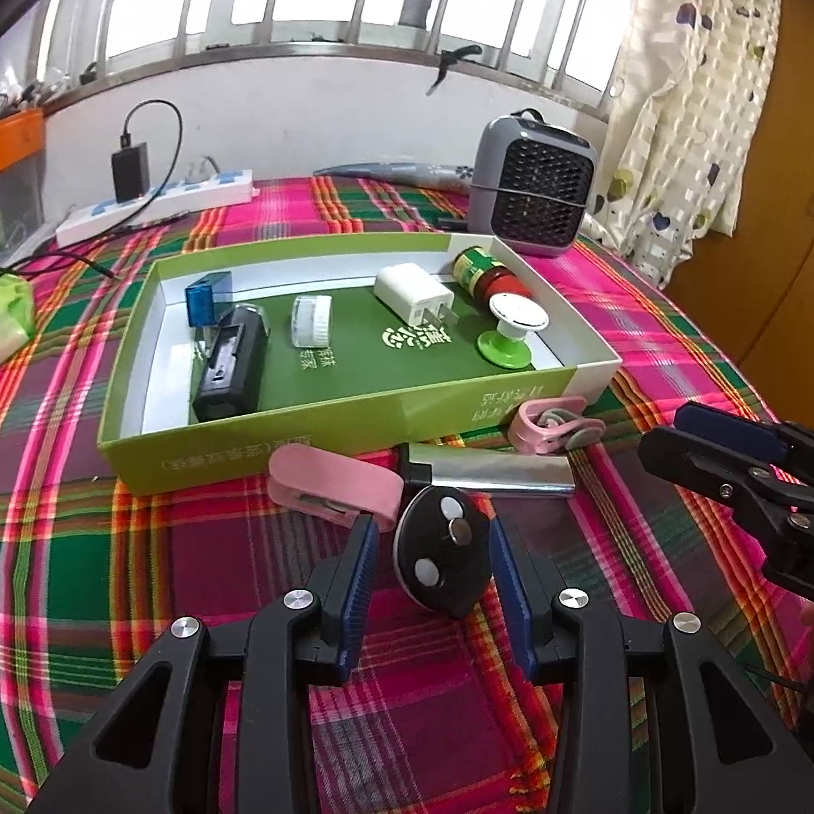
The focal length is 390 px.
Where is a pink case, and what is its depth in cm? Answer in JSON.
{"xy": [332, 487], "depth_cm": 12.3}
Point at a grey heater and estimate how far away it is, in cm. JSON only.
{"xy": [534, 171], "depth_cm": 27.2}
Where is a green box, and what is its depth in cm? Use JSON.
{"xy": [148, 439], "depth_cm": 10.4}
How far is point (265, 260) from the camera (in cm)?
21.1
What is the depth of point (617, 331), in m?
0.28
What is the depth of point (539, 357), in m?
0.23
